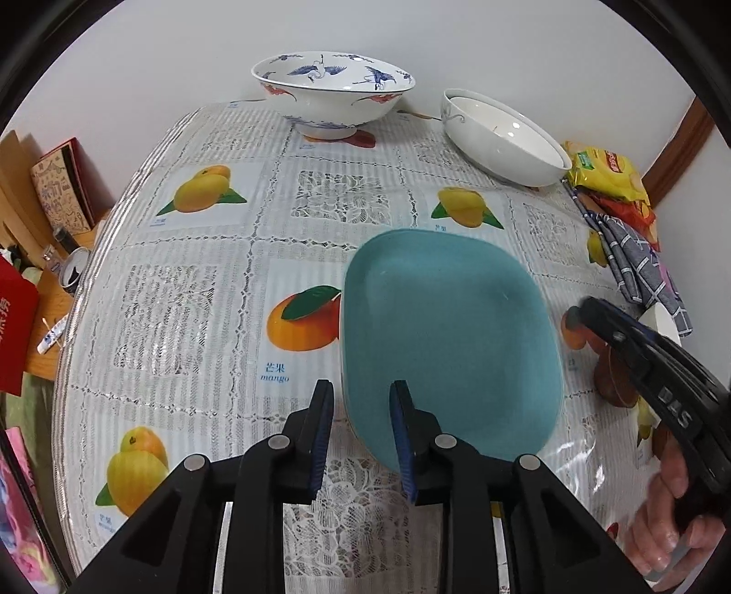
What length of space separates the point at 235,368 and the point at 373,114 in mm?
262

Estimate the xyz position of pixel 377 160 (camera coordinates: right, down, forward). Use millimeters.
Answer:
(17, -166, 263)

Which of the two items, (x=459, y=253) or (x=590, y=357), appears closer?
(x=459, y=253)

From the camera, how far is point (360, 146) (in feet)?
0.89

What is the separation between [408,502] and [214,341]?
0.15 metres

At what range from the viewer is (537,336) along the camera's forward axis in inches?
5.86

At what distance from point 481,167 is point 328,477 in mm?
365

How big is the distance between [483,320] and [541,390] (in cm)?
5.8

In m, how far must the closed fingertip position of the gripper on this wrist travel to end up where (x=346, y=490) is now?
0.06

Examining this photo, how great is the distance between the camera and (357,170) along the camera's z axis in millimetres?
249

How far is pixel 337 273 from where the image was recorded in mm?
194

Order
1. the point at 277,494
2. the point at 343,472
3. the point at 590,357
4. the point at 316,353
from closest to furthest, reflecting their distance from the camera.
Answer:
the point at 277,494
the point at 343,472
the point at 316,353
the point at 590,357

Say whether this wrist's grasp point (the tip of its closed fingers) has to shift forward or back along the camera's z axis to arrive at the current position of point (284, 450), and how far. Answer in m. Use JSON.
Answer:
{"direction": "back", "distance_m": 0.060}

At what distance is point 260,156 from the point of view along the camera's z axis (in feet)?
0.79

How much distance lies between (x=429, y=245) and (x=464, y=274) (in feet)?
0.10

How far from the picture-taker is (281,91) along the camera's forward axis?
0.19 m

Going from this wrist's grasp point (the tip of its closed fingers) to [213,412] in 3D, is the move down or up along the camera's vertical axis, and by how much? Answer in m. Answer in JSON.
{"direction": "down", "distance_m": 0.021}

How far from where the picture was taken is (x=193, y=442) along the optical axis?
0.13 meters

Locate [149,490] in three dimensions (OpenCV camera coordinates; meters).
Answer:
(-0.130, 0.106, 0.110)

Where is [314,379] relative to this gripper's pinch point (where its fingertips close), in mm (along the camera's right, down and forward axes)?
(-27, 1, 31)

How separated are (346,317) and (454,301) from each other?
0.230 ft

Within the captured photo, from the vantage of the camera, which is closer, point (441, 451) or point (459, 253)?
point (441, 451)

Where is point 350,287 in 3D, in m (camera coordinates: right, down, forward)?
(-0.006, -0.016, 0.151)

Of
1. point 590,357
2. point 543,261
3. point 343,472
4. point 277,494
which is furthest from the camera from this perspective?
point 543,261

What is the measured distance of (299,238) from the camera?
201 millimetres

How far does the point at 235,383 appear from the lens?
0.498ft

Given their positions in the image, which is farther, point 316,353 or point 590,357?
point 590,357
